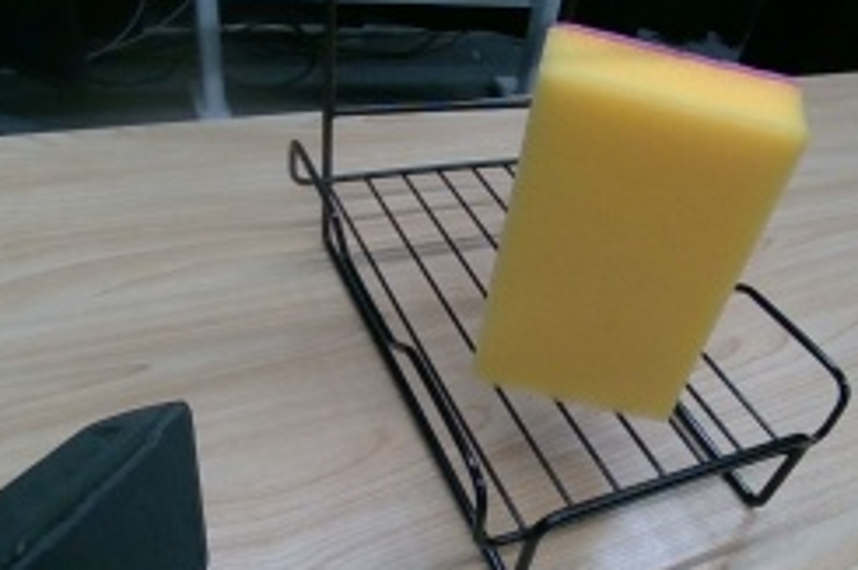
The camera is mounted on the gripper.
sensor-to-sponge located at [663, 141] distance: 7.5in.
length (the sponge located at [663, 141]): 4.3in.
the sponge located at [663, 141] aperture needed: 2.6in.
